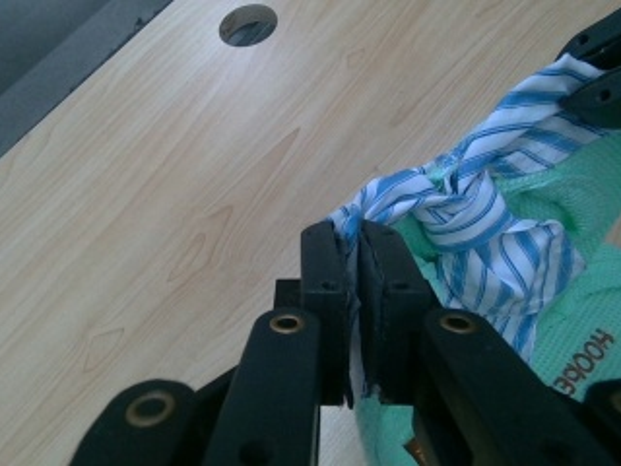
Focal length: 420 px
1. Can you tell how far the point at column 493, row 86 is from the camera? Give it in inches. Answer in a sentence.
The point at column 493, row 86 sits 11.1 in from the camera.
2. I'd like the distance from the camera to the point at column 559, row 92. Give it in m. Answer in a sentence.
From the viewpoint of this photo, the point at column 559, row 92 is 0.114 m away.
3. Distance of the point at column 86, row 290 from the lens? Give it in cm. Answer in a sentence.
Along the camera's viewing axis, the point at column 86, row 290 is 26.3 cm out.
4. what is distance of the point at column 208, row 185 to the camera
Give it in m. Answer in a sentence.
The distance between the lens and the point at column 208, row 185 is 0.282 m.
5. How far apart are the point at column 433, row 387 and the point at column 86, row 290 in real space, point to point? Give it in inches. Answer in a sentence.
The direct distance between the point at column 433, row 387 and the point at column 86, row 290 works out to 10.0 in.
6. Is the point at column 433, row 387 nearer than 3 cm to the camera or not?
no
